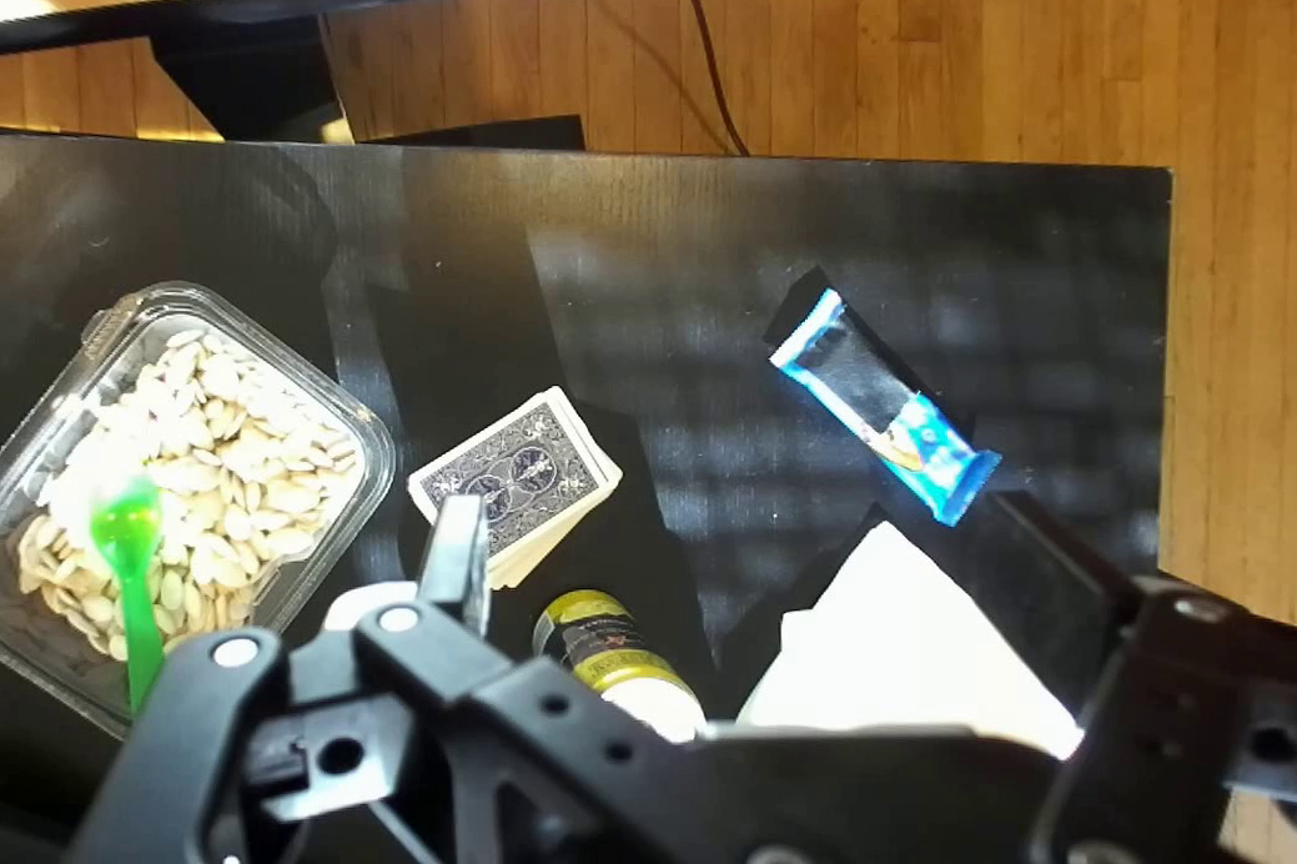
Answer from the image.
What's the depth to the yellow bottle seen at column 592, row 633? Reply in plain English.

42.0 cm, roughly.

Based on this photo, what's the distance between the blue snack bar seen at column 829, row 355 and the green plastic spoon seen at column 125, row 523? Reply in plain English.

Looks like 36.7 cm.

